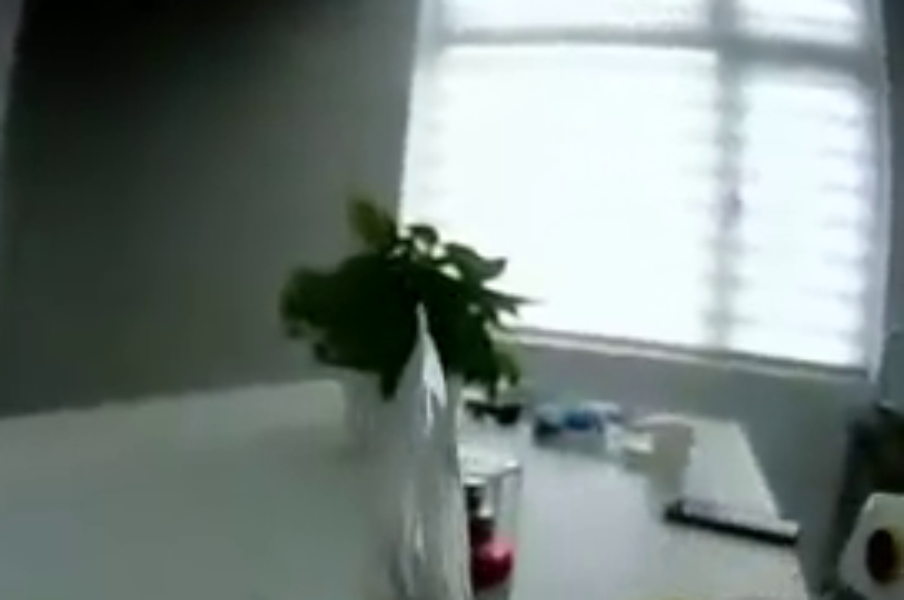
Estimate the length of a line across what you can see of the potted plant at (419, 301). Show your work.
True size ≈ 28.2 cm
Edge pixels: (333, 364), (481, 256)
Size in pixels = √((481 - 333)² + (364 - 256)²) = 183 px
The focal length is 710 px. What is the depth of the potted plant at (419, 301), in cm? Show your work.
Distance from the camera = focal length · true size / size in pixels = 710 · 28.2 / 183 = 109.4 cm
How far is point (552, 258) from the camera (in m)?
2.423
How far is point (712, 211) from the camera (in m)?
2.192
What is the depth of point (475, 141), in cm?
248.4
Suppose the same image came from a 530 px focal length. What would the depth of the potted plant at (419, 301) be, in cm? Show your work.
Distance from the camera = focal length · true size / size in pixels = 530 · 28.2 / 183 = 81.7 cm
